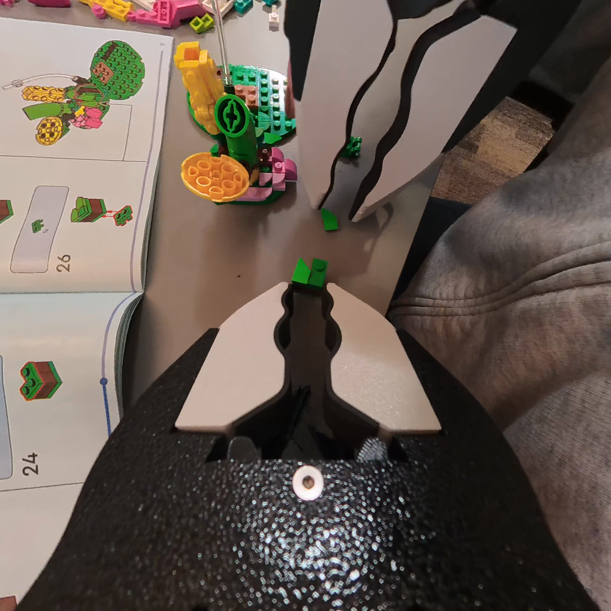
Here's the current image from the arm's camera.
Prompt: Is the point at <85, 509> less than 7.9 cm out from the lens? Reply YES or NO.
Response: YES

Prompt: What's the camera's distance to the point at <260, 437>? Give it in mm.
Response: 71 mm

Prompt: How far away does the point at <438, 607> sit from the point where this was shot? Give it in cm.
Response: 3.7 cm

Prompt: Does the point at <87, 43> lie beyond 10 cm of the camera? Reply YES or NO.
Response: YES

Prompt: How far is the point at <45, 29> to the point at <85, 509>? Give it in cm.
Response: 29.7 cm

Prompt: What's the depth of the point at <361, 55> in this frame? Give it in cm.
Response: 9.4 cm

